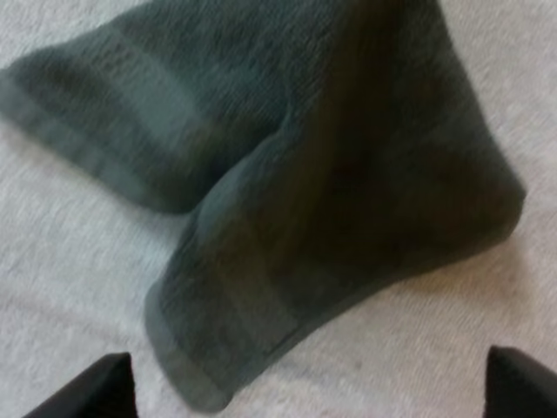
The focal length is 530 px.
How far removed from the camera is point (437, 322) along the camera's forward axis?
31.4cm

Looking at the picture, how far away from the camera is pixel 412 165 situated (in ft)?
0.862

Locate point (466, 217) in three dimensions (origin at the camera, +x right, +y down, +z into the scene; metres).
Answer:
(0.095, 0.000, 0.279)

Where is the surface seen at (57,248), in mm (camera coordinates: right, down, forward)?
(-122, 17, 286)

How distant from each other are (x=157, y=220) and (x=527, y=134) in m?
0.217

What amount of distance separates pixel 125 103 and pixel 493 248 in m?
0.223

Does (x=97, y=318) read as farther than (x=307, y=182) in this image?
Yes

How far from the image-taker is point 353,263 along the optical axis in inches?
11.35

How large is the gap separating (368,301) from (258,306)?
6.9 centimetres

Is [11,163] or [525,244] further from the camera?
[525,244]

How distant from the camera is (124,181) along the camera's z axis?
28.3 cm

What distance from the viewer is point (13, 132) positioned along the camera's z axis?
27.7 cm

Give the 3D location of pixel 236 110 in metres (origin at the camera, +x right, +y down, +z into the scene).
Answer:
(-0.025, -0.056, 0.278)

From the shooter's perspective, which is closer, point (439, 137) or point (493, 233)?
point (439, 137)

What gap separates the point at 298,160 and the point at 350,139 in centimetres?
2.9

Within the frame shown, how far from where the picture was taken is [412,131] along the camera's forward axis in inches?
10.40

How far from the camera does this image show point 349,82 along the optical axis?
0.253m

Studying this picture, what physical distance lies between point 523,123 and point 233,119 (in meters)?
0.168

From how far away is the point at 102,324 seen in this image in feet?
0.961

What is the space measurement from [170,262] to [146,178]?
46mm

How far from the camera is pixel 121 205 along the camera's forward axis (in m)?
0.287
